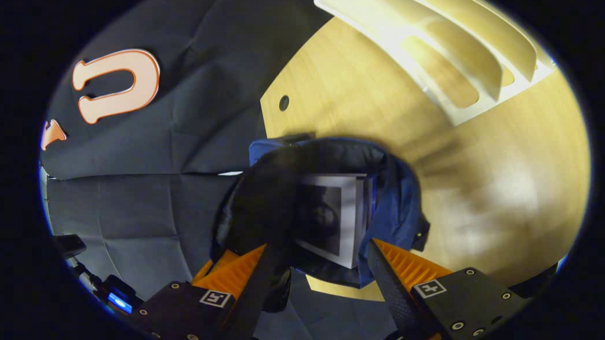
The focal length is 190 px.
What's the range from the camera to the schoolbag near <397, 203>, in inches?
9.3

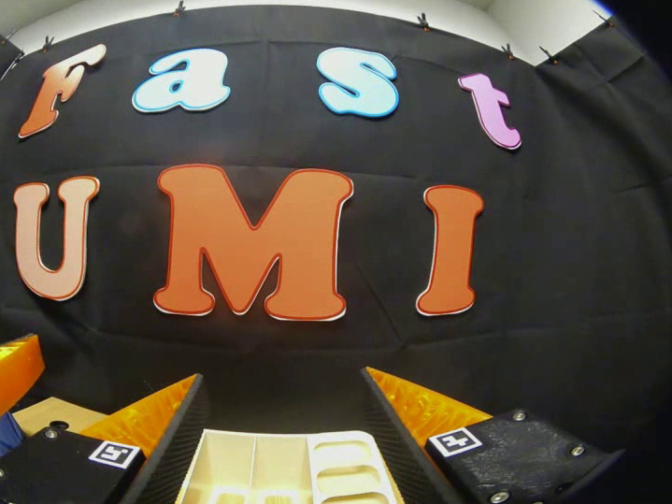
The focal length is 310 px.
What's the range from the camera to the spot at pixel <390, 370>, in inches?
22.3

